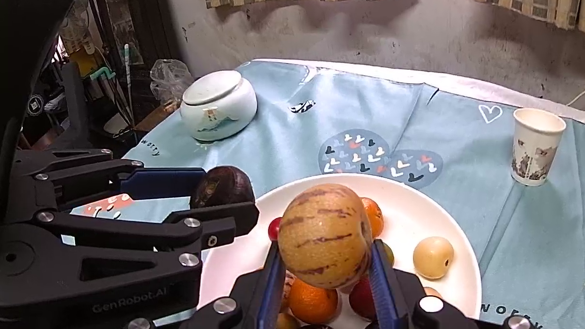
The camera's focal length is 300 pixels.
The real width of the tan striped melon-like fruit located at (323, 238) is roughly three centimetres.
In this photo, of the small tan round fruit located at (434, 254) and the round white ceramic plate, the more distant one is the round white ceramic plate.
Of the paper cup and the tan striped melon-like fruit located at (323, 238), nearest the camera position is the tan striped melon-like fruit.
